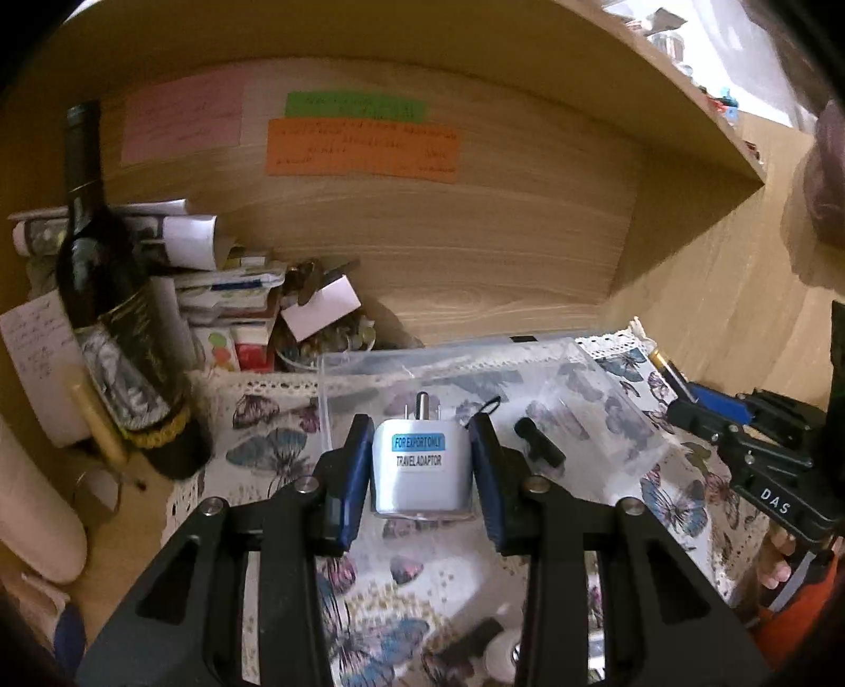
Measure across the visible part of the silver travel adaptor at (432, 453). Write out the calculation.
True size ≈ 3.2 cm
Edges: (372, 455), (471, 453)
Size in pixels = sqrt((471 - 372)^2 + (455 - 453)^2) = 99 px
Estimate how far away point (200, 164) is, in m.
0.235
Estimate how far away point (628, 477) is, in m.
0.262
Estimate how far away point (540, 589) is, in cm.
4.5
